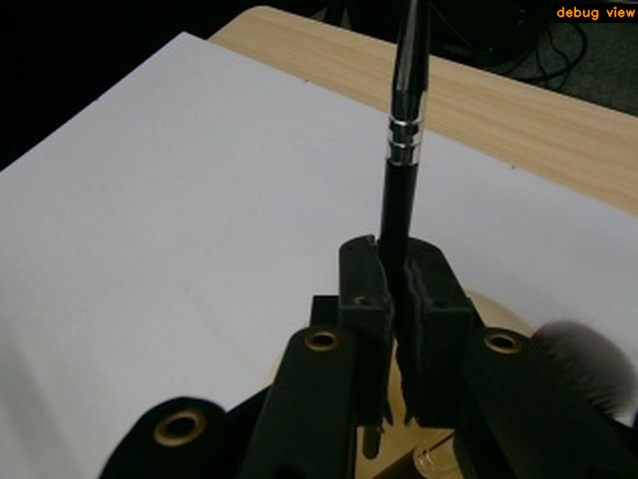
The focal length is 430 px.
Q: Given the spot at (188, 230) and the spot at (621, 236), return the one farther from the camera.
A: spot at (188, 230)
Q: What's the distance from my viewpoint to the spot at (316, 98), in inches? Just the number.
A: 14.6
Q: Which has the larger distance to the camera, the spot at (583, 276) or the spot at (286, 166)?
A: spot at (286, 166)
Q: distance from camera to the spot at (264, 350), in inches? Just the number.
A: 10.1
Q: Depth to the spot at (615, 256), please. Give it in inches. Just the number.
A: 8.9
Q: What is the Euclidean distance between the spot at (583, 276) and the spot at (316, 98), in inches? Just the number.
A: 9.8
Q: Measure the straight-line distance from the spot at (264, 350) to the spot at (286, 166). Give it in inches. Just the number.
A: 5.7
